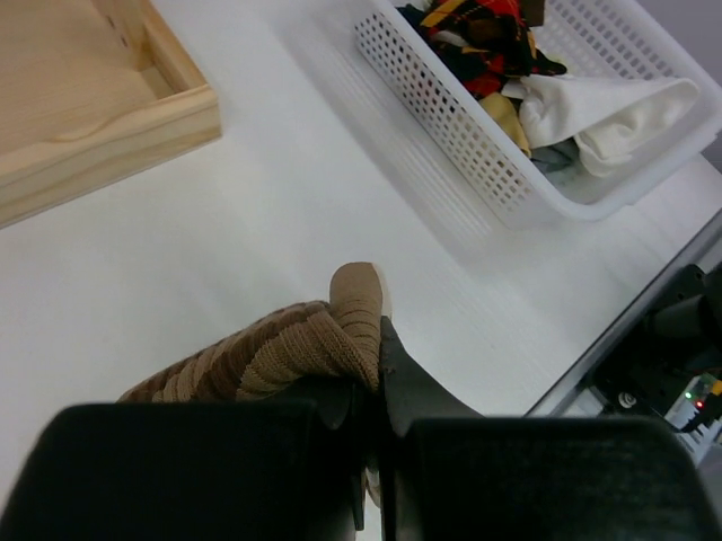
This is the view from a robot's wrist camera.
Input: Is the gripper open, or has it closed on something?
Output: The gripper is closed, pinching a piece of striped fabric.
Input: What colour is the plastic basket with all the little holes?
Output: The basket is white.
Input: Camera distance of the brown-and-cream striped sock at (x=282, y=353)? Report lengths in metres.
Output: 0.096 meters
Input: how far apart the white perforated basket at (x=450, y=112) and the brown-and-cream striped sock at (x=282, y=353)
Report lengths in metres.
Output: 0.331 meters
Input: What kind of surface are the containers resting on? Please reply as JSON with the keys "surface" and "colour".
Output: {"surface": "tabletop", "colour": "white"}
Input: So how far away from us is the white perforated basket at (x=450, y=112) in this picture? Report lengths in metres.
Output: 0.375 meters
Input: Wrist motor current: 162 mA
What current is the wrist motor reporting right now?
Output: 162 mA
